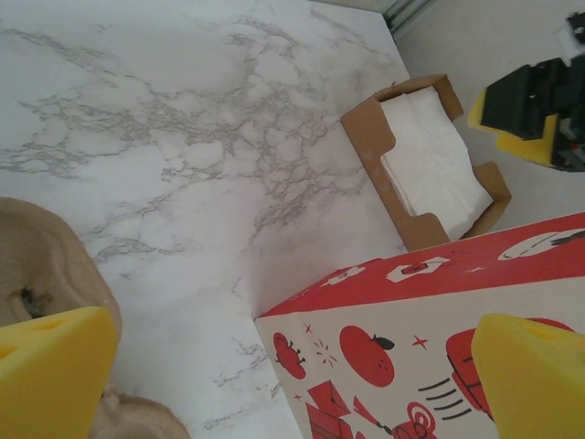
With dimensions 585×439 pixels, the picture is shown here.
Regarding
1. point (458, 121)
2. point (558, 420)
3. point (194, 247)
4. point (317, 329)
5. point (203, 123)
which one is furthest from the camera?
point (458, 121)

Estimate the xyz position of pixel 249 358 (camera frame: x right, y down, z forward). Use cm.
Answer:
(-3.3, 11.2, 28.2)

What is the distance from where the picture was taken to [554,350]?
0.231 ft

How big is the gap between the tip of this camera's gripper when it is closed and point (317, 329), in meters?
0.149

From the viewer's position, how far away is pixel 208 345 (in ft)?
0.877

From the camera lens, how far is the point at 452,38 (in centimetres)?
57.8

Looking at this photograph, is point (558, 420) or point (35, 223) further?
point (35, 223)

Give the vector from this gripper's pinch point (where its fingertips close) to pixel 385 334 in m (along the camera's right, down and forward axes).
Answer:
(0.050, 0.033, 0.097)

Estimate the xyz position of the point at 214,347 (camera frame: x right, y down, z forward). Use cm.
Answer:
(-5.8, 9.7, 26.9)

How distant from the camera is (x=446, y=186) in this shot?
18.90 inches

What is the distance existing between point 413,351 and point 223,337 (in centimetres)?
15.1

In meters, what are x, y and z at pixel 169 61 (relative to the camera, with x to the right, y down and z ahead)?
(-0.109, -0.140, 0.320)

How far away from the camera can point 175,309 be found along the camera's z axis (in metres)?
0.261

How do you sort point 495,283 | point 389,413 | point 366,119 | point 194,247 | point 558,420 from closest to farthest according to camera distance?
point 558,420
point 495,283
point 389,413
point 194,247
point 366,119

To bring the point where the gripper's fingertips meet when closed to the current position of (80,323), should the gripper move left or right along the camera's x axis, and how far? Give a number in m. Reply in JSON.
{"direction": "left", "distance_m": 0.049}

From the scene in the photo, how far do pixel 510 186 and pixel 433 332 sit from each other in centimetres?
50.2

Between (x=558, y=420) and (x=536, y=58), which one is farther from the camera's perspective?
(x=536, y=58)

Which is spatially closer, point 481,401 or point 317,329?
point 481,401

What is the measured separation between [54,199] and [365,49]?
448 millimetres

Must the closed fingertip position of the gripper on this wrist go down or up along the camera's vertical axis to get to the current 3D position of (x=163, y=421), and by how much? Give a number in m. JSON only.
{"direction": "down", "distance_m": 0.068}

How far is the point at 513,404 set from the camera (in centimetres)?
7.9

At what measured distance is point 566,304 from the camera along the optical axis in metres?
0.125

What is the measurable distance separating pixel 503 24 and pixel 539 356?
0.611m

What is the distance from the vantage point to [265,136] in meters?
0.358

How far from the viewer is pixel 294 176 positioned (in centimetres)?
36.5

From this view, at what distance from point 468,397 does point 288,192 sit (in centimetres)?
23.5

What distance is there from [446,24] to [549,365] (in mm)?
651
